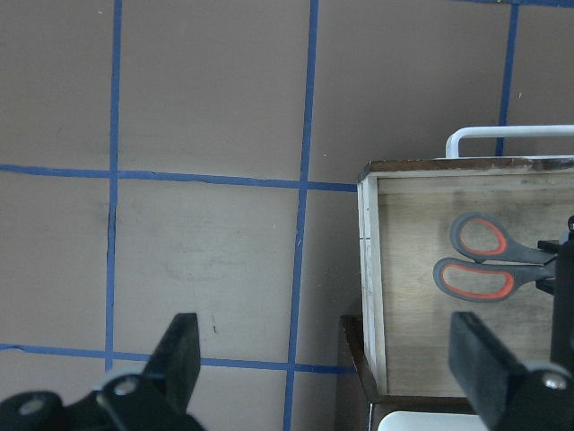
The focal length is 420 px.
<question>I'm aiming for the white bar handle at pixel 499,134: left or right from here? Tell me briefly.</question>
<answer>Easy: right.</answer>
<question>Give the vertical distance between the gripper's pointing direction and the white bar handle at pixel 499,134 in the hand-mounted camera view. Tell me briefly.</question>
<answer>Jog 6.4 cm up.</answer>
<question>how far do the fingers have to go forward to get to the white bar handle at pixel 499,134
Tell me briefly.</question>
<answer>25.4 cm ahead.</answer>
